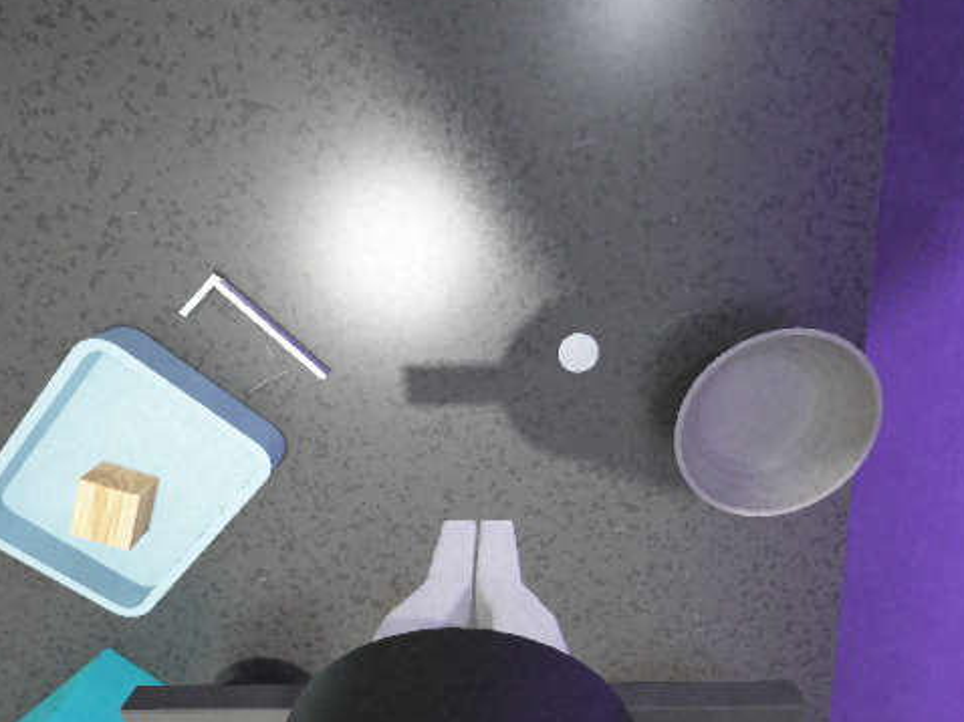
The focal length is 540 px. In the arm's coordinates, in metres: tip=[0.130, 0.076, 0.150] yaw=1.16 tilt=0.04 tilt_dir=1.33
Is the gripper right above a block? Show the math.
Block: at (113, 505)
Where the gripper would land: (483, 391)
Offset right in the image: about -0.180 m
Offset up in the image: about -0.047 m
Image right, in the arm's axes = (cos(yaw), sin(yaw)) = (cos(1.16), sin(1.16)) = (0.399, 0.917)
Image up, in the arm's axes = (-sin(yaw), cos(yaw)) = (-0.917, 0.399)
Move = offset right * image right + offset up * image up = -0.180 * (0.399, 0.917) + (-0.047) * (-0.917, 0.399) = (-0.029, -0.184) m
New position = tip + move = (0.130, 0.076) + (-0.029, -0.184) = (0.101, -0.108) m
Distance to move = sqrt((-0.029)^2 + (-0.184)^2) = 0.186 m
Lined up (within 0.02 m)? 0.186 >= 0.02, so no
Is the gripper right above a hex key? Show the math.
Hex key: at (253, 313)
Where the gripper would land: (483, 391)
Offset right in the image: about -0.105 m
Offset up in the image: about 0.043 m
Image right, in the arm's axes = (cos(yaw), sin(yaw)) = (cos(1.16), sin(1.16)) = (0.399, 0.917)
Image up, in the arm's axes = (-sin(yaw), cos(yaw)) = (-0.917, 0.399)
Move = offset right * image right + offset up * image up = -0.105 * (0.399, 0.917) + 0.043 * (-0.917, 0.399) = (-0.081, -0.079) m
New position = tip + move = (0.130, 0.076) + (-0.081, -0.079) = (0.049, -0.003) m
Distance to move = sqrt((-0.081)^2 + (-0.079)^2) = 0.113 m
Lined up (within 0.02 m)? 0.113 >= 0.02, so no
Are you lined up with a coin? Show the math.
Coin: at (577, 351)
Where the gripper would land: (483, 391)
Offset right in the image: about 0.046 m
Offset up in the image: about 0.021 m
Image right, in the arm's axes = (cos(yaw), sin(yaw)) = (cos(1.16), sin(1.16)) = (0.399, 0.917)
Image up, in the arm's axes = (-sin(yaw), cos(yaw)) = (-0.917, 0.399)
Move = offset right * image right + offset up * image up = 0.046 * (0.399, 0.917) + 0.021 * (-0.917, 0.399) = (-0.001, 0.051) m
New position = tip + move = (0.130, 0.076) + (-0.001, 0.051) = (0.129, 0.127) m
Distance to move = sqrt((-0.001)^2 + 0.051^2) = 0.051 m
Lined up (within 0.02 m)? 0.051 >= 0.02, so no
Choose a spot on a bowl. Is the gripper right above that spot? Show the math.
Bowl: at (779, 422)
Where the gripper would land: (483, 391)
Offset right in the image: about 0.151 m
Offset up in the image: about -0.019 m
Image right, in the arm's axes = (cos(yaw), sin(yaw)) = (cos(1.16), sin(1.16)) = (0.399, 0.917)
Image up, in the arm's axes = (-sin(yaw), cos(yaw)) = (-0.917, 0.399)
Move = offset right * image right + offset up * image up = 0.151 * (0.399, 0.917) + (-0.019) * (-0.917, 0.399) = (0.078, 0.131) m
New position = tip + move = (0.130, 0.076) + (0.078, 0.131) = (0.208, 0.207) m
Distance to move = sqrt(0.078^2 + 0.131^2) = 0.152 m
Lined up (within 0.02 m)? 0.152 >= 0.02, so no
